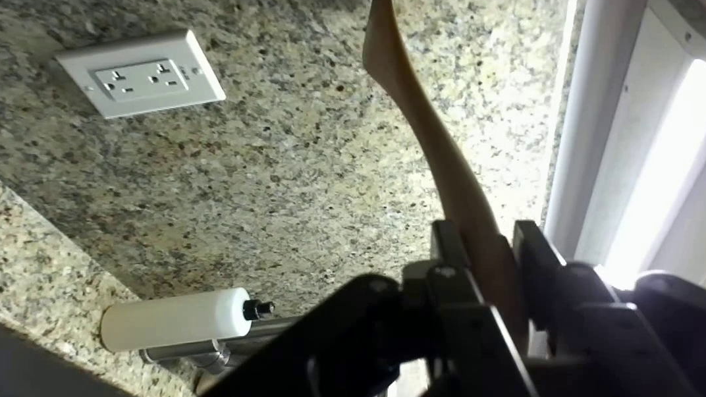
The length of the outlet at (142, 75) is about 11.2 centimetres.
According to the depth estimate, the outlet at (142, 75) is 40.5 centimetres from the camera.
